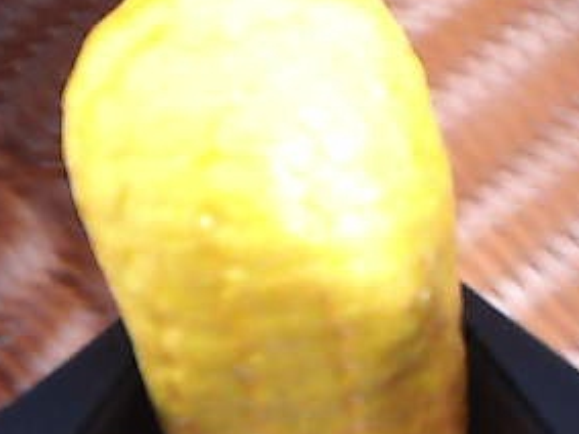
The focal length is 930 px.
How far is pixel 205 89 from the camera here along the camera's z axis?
9.4 cm

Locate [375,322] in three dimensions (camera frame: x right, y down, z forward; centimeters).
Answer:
(0.9, 1.1, 10.3)

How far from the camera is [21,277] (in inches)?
8.62

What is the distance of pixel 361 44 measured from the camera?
101 mm

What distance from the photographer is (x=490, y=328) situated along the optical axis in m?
0.12

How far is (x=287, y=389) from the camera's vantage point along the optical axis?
0.11m

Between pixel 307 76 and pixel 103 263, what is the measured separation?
3.3cm

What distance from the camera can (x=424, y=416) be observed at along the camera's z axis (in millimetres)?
115

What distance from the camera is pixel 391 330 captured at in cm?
10.5

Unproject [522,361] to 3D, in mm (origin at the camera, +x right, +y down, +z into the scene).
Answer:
(29, 18, 117)

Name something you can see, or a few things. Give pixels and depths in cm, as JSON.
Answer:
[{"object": "corn cob", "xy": [260, 248], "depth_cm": 9.7}]

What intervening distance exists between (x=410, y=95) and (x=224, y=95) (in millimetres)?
23

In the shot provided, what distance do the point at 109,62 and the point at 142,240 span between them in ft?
0.06

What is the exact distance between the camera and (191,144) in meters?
0.09

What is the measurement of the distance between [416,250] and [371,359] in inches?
0.52
